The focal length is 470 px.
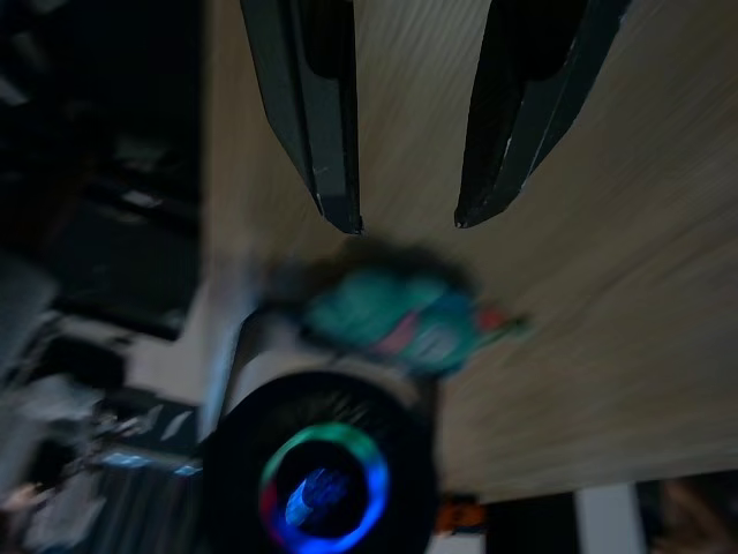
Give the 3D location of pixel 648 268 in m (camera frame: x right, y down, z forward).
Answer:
(0.154, -0.002, 0.258)

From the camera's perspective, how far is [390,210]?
234 millimetres

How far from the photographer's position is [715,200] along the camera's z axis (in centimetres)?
20.6

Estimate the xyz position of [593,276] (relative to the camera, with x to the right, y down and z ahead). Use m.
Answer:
(0.128, 0.003, 0.269)

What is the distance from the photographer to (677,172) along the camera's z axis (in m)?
0.195

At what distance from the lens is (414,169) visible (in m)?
0.208

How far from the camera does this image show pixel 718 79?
157 mm

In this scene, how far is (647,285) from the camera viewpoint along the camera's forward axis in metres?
0.273

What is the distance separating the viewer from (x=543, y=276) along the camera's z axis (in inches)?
10.68

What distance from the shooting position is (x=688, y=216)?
0.218 m

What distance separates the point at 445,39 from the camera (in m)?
0.151
